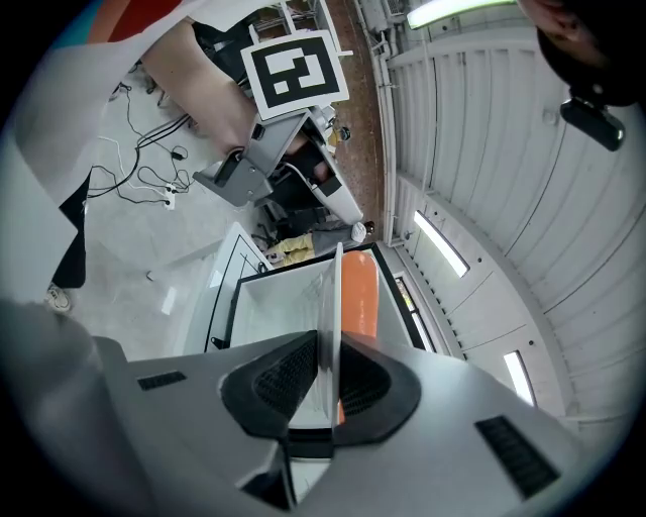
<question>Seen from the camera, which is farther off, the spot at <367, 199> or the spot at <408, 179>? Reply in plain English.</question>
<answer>Measured from the camera, the farther of the spot at <367, 199> and the spot at <408, 179> is the spot at <367, 199>.</answer>
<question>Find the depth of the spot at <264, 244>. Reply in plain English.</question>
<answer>In this image, the depth of the spot at <264, 244> is roughly 2.47 metres.</answer>
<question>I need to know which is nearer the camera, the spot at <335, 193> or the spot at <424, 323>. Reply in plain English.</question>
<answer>Comparing how far the spot at <335, 193> and the spot at <424, 323> are from the camera, the nearer is the spot at <335, 193>.</answer>
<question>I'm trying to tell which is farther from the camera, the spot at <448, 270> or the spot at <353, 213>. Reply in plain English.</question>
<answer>In this photo, of the spot at <448, 270> and the spot at <353, 213>, the more distant one is the spot at <448, 270>.</answer>
